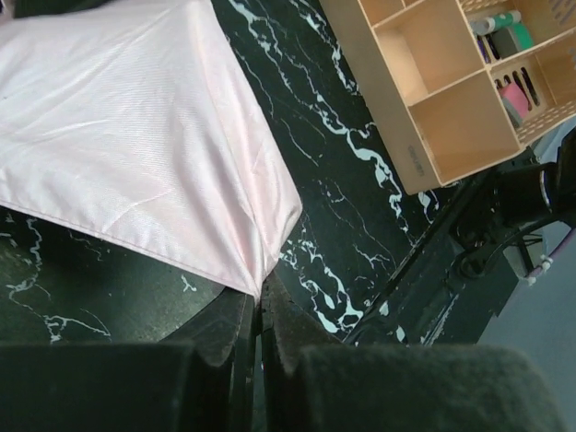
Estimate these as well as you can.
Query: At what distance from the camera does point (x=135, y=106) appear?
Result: 6.3 inches
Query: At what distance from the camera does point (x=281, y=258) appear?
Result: 13.1 inches
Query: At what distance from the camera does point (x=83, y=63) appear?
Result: 6.5 inches
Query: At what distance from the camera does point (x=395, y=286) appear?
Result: 15.5 inches
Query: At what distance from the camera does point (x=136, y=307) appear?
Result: 10.6 inches
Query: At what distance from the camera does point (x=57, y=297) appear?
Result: 9.7 inches
